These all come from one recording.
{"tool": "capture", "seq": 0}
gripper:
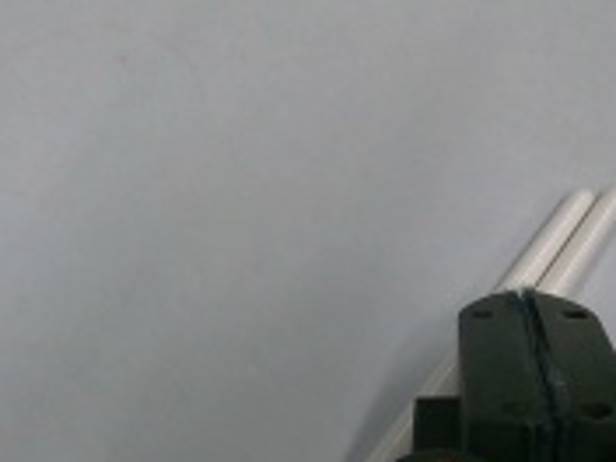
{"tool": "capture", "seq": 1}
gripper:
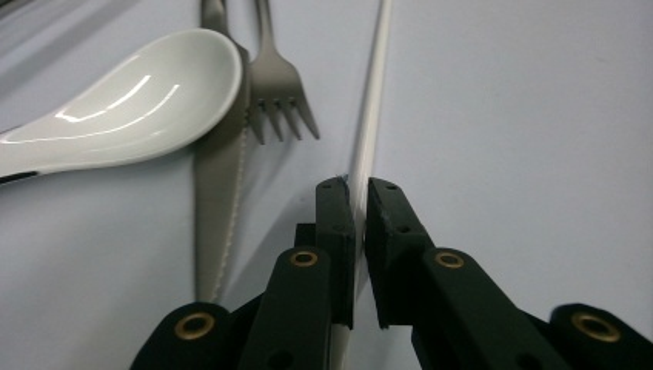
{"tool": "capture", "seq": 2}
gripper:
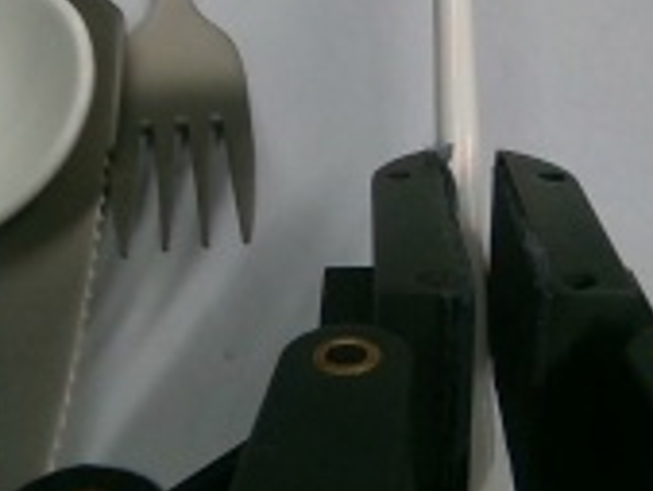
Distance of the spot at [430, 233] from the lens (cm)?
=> 8.6
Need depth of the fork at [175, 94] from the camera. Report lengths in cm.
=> 14.9
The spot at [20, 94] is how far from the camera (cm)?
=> 12.9
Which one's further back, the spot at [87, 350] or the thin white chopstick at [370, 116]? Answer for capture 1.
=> thin white chopstick at [370, 116]
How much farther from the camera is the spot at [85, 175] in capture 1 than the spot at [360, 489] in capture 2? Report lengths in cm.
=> 5.3
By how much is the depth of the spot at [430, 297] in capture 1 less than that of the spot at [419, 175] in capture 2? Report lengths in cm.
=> 3.3
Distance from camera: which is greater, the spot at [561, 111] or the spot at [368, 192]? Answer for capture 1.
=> spot at [561, 111]
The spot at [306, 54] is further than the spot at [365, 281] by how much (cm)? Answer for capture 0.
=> 2.6
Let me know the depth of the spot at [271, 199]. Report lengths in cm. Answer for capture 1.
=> 11.6
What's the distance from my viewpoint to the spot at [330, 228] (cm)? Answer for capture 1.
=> 7.8
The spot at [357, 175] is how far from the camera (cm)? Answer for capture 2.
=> 14.9
